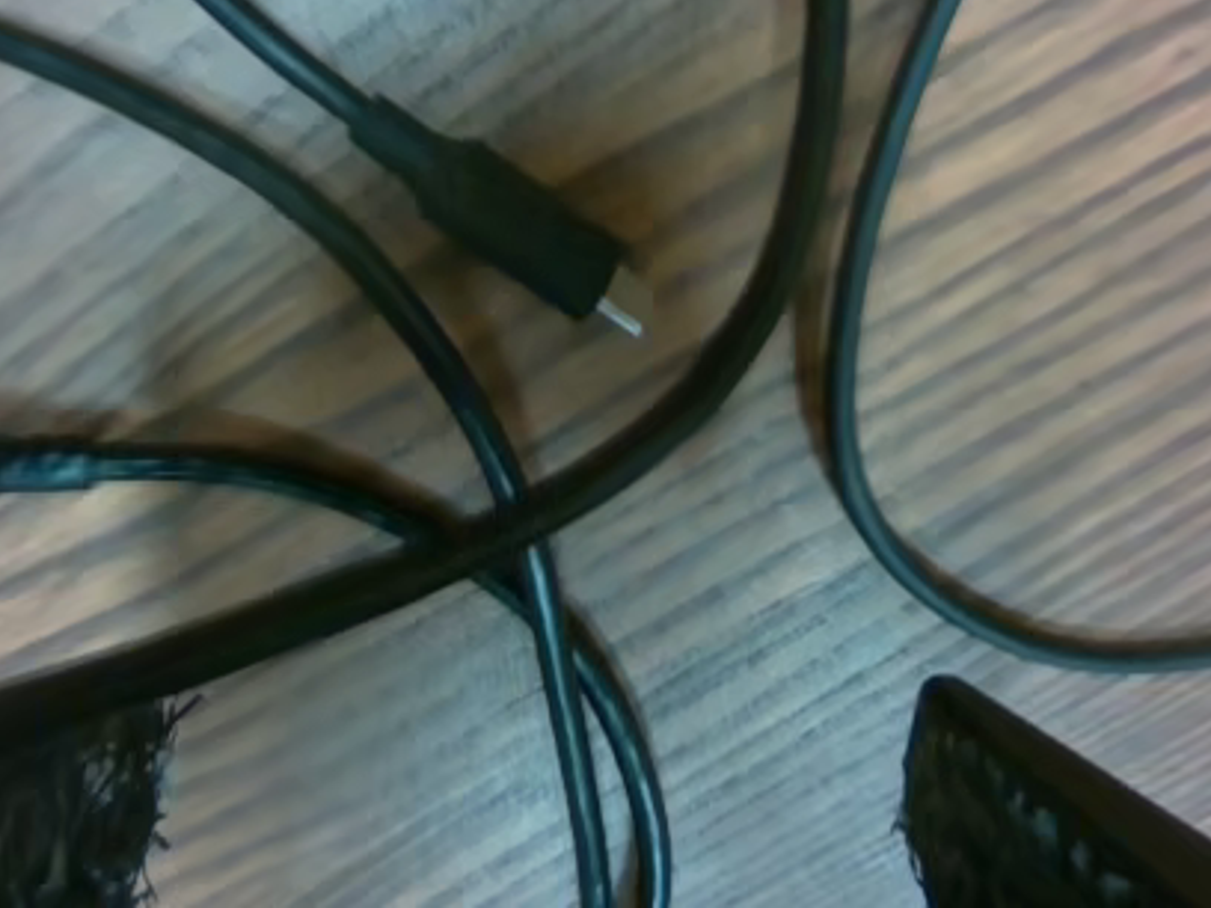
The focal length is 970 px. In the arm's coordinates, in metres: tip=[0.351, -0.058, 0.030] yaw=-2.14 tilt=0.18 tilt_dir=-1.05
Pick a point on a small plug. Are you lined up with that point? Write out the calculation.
Small plug: at (509, 221)
Spot straight below the gripper: (526, 560)
Offset right in the picture ≈ -0.002 m
Offset up in the picture ≈ 0.046 m
Picture right, in the arm's axes = (cos(yaw), sin(yaw)) = (cos(-2.14), sin(-2.14)) = (-0.539, -0.842)
Picture up, in the arm's axes = (-sin(yaw), cos(yaw)) = (0.842, -0.539)
Move = offset right · picture right + offset up · picture up = -0.002 · (-0.539, -0.842) + 0.046 · (0.842, -0.539) = (0.040, -0.023) m
Target = tip + move = (0.351, -0.058) + (0.040, -0.023) = (0.391, -0.081) m
Length of the move = √(0.040² + (-0.023)²) = 0.046 m
Lined up (within 0.02 m)? 0.046 ≥ 0.02, so no
